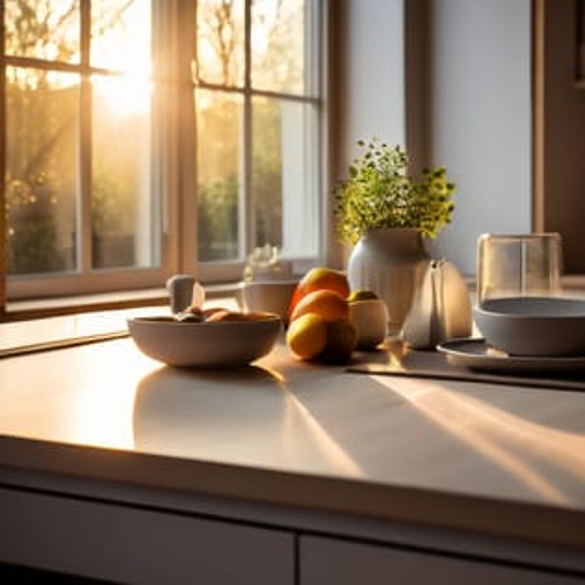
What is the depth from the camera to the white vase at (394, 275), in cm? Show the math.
Opposite edges: (389, 228), (389, 336)
Actual size across the view ~ 17.6 cm
Apparent size = 336 - 228 = 108 px
Focal length ~ 1090 px
Depth = focal length * actual size / apparent size = 1090 * 17.6 / 108 = 177.6 cm
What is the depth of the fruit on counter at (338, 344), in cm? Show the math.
Opposite edges: (338, 320), (338, 364)
Actual size across the view ~ 5.8 cm
Apparent size = 364 - 320 = 44 px
Depth = focal length * actual size / apparent size = 1090 * 5.8 / 44 = 143.7 cm
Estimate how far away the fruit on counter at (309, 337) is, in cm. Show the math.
Opposite edges: (306, 313), (306, 361)
Actual size across the view ~ 6.4 cm
Apparent size = 361 - 313 = 48 px
Depth = focal length * actual size / apparent size = 1090 * 6.4 / 48 = 145.3 cm
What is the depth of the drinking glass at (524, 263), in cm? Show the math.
Opposite edges: (475, 267), (561, 267)
Actual size across the view ~ 12.5 cm
Apparent size = 561 - 475 = 86 px
Depth = focal length * actual size / apparent size = 1090 * 12.5 / 86 = 158.4 cm
